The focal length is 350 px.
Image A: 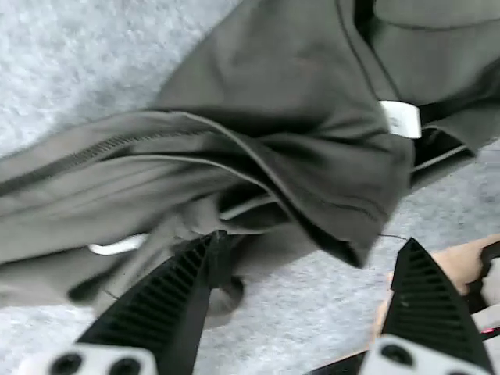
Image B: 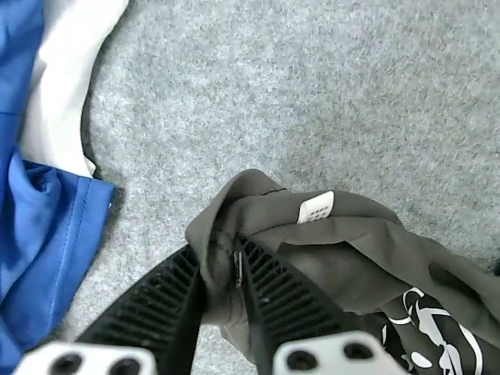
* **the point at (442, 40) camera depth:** 19cm
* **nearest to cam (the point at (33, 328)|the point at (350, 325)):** the point at (350, 325)
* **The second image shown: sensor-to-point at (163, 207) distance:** 21cm
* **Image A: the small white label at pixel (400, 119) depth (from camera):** 17cm
